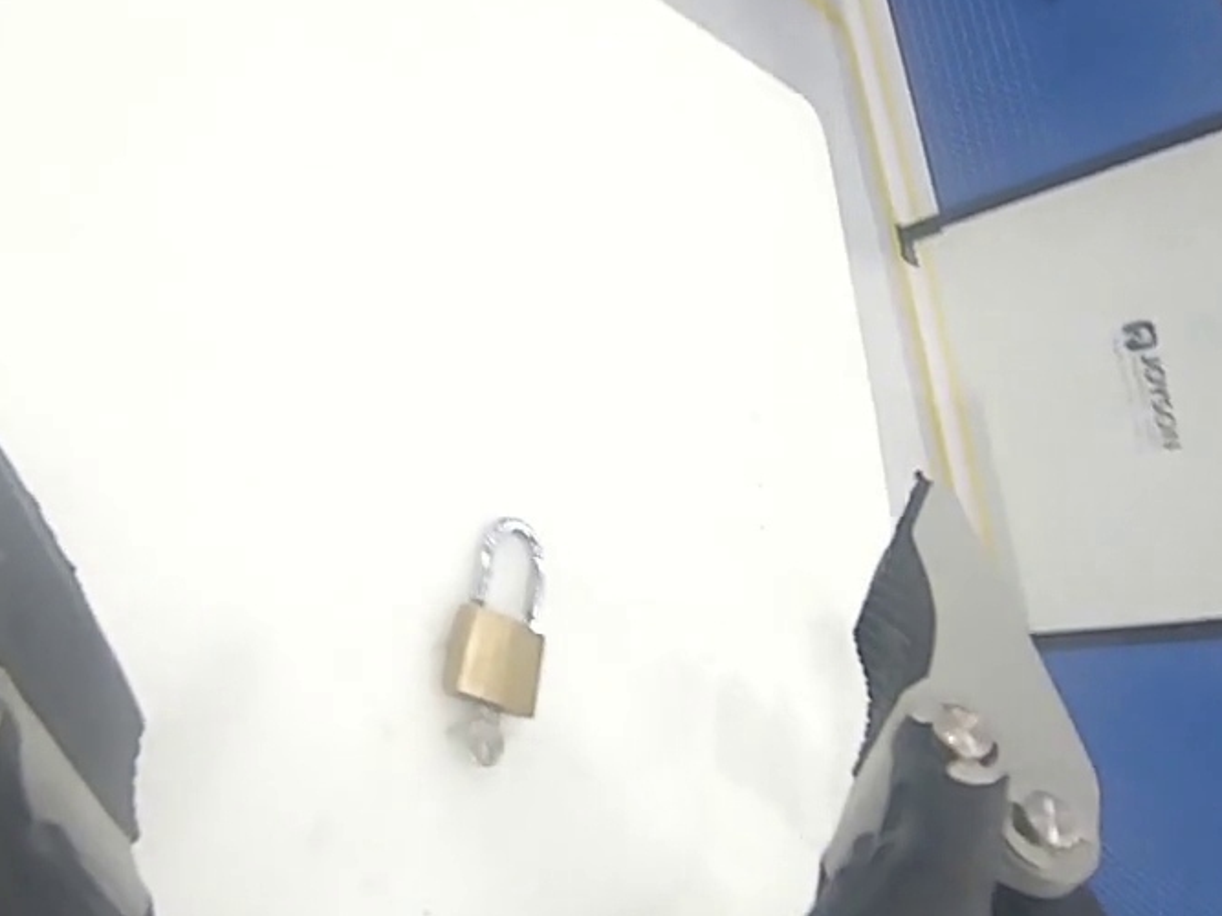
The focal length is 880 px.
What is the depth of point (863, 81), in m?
3.055
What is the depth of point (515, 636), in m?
0.351
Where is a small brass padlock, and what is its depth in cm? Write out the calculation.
Position in the image: (493, 656)
Opposite edges: (477, 760), (515, 519)
Span in the image = sqrt((515 - 477)^2 + (760 - 519)^2) = 244 px
Physical span ≈ 9.8 cm
Depth = focal length * physical span / span in the image = 880 * 9.8 / 244 = 35.3 cm
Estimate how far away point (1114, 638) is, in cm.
261.0
